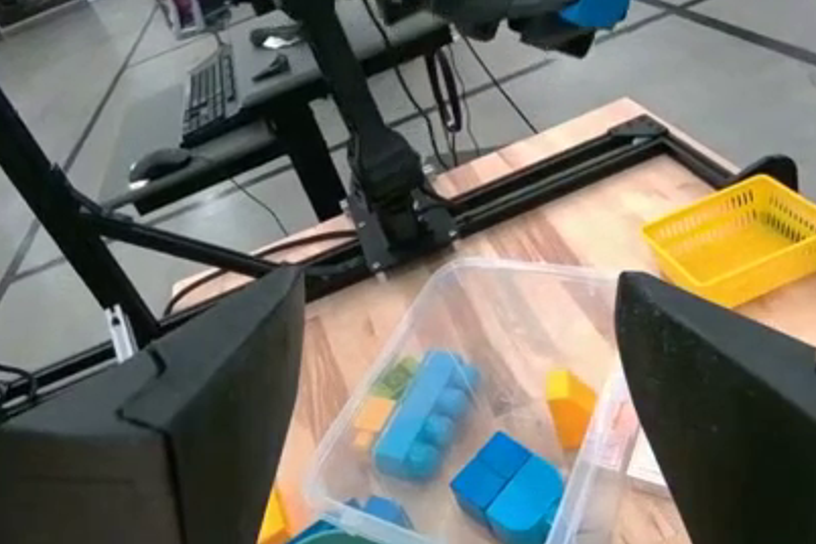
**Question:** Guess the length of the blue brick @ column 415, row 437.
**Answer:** ~0.124 m

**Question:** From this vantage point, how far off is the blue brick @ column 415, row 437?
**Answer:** ~0.595 m

